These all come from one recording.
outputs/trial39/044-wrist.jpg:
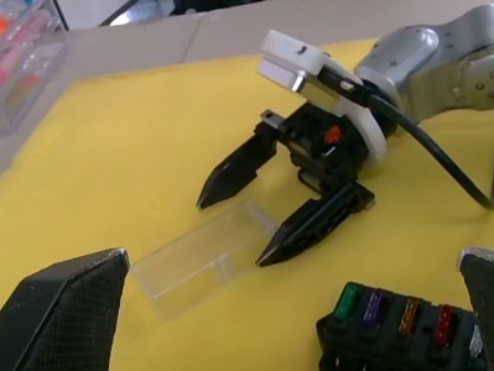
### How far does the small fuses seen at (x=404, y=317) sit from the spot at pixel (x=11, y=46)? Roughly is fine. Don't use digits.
five hundred sixty-three millimetres

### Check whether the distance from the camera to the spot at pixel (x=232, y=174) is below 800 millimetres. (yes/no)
yes

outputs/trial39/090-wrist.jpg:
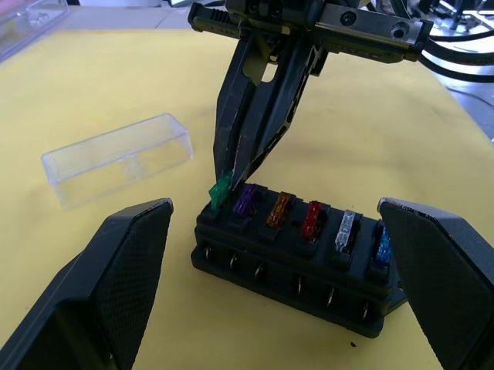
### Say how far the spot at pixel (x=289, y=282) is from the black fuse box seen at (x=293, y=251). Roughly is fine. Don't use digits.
nineteen millimetres

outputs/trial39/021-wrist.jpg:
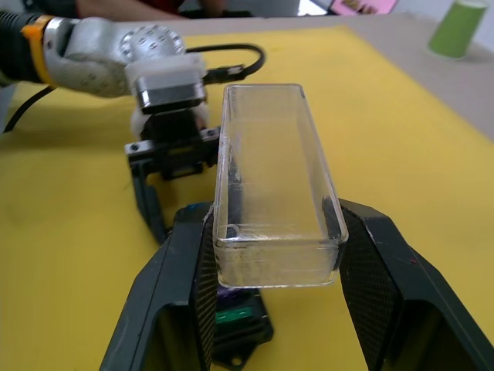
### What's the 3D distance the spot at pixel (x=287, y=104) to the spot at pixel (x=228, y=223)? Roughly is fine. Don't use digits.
seventy millimetres

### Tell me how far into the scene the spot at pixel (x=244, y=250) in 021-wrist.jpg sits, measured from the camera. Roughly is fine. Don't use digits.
seventy-eight millimetres

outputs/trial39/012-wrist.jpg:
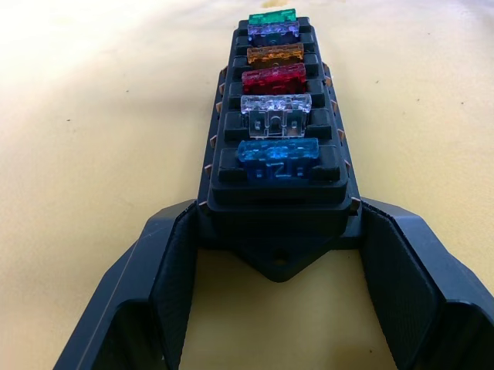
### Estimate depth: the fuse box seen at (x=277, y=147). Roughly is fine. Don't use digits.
eighty-three millimetres

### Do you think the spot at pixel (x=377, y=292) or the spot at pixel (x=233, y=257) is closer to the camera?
the spot at pixel (x=377, y=292)

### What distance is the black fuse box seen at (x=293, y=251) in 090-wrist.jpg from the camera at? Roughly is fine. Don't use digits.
one hundred thirty-nine millimetres

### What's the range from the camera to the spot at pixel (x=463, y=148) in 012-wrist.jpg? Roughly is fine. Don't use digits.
one hundred twenty-two millimetres

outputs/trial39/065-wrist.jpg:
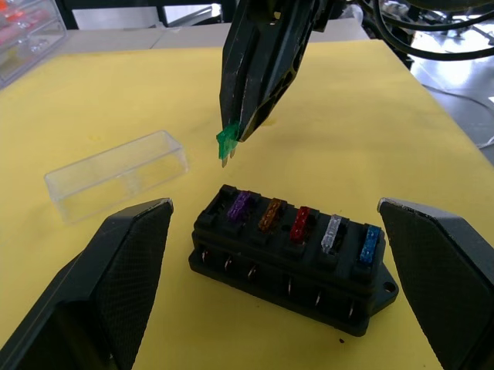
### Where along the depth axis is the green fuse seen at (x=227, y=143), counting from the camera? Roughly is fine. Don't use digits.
one hundred forty-two millimetres

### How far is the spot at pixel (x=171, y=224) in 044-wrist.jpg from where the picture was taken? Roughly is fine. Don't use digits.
three hundred fifty-six millimetres

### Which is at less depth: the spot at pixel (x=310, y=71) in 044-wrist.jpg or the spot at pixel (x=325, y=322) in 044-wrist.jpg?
the spot at pixel (x=325, y=322) in 044-wrist.jpg

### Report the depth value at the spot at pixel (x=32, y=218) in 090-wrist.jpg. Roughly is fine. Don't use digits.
one hundred eighty-seven millimetres

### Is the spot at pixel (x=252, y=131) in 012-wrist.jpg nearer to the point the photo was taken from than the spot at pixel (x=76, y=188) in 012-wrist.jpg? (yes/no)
yes

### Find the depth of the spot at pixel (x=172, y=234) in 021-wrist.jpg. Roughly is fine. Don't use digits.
seventy-three millimetres

